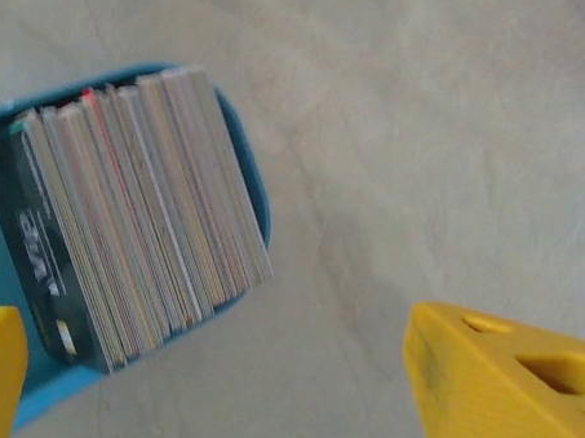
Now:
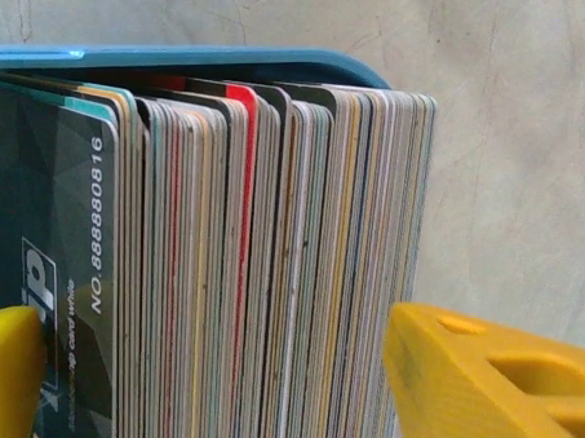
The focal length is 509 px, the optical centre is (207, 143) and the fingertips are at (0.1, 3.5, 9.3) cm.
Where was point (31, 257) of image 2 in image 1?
[21, 219]
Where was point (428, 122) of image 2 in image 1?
[202, 79]
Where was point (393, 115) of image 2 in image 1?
[177, 81]
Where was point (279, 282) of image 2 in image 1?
[147, 176]
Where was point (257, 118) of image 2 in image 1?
[101, 101]
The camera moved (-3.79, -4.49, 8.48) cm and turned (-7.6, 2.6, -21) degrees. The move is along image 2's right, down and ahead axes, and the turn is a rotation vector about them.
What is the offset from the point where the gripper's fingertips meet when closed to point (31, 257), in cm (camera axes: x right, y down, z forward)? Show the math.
In image 1: (21, 219)
Lens distortion: small
With the camera's turn undone = (21, 219) rotated by (7.6, -2.6, 21) degrees = (-8, 76)
Disparity in y = 76 − 257 = -181 px
Pixels from centre = 76 − 143 = -67 px
Depth = (focal length × move down − pixels from centre × move ahead) / disparity = (509 × (-4.49) − (-67) × 8.48) / (-181) = (-2285.41 − (-568.16)) / (-181) = -1717.25 / (-181) = 9.5 cm
Right of the camera = (x − centre x) × depth / focal length = (31 − 207) × 9.5 / 509 = -3.3 cm
Down from the camera = (y − centre y) × depth / focal length = (257 − 143) × 9.5 / 509 = 2.1 cm
From the fingertips = (right, down, depth) − fingertips = (-3.3, 2.1, 9.5) − (0.1, 3.5, 9.3) = (-3.4, -1.4, 0.2) cm
If I closed now, would that point be between the fingertips? maybe
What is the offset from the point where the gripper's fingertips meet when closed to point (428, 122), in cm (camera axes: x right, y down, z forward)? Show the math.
In image 1: (202, 79)
Lens distortion: small
With the camera's turn undone = (202, 79) rotated by (7.6, -2.6, 21) degrees = (215, 9)
Disparity in x = 215 − 428 = -213 px
Pixels from centre = 215 − 207 = 8 px
Depth = (focal length × move right − pixels from centre × move ahead) / disparity = (509 × (-3.79) − 8 × 8.48) / (-213) = (-1929.11 − 67.84) / (-213) = -1996.95 / (-213) = 9.4 cm
Right of the camera = (x − centre x) × depth / focal length = (428 − 207) × 9.4 / 509 = 4.1 cm
Down from the camera = (y − centre y) × depth / focal length = (122 − 143) × 9.4 / 509 = -0.4 cm
From the fingertips = (right, down, depth) − fingertips = (4.1, -0.4, 9.4) − (0.1, 3.5, 9.3) = (4.0, -3.9, 0.1) cm
If I closed now, would that point be between the fingertips? no
